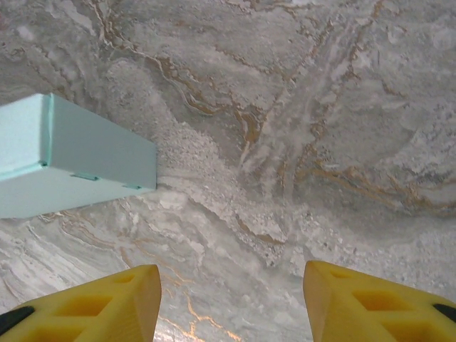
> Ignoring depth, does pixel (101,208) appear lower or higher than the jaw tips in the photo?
Higher
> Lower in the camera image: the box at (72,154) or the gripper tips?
The gripper tips
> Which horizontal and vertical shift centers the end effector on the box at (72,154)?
Left 3.4 in; up 0.6 in
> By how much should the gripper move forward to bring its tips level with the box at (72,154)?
Roughly 2.9 in
